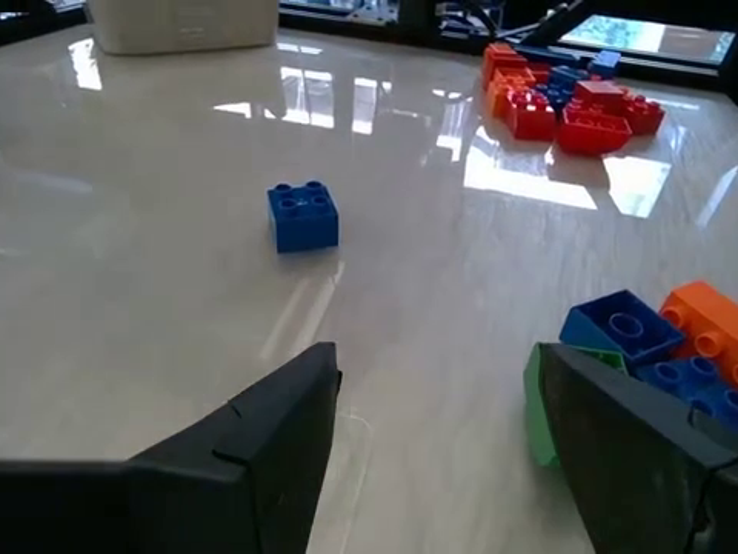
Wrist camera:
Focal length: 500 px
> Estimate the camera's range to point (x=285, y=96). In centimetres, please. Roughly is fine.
43
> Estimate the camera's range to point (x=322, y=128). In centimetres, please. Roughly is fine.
38
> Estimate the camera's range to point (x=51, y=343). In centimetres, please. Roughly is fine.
20
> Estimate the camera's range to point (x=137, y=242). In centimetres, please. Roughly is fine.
25
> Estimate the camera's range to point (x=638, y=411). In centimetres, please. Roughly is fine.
7
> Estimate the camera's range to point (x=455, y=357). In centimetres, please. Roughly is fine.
21
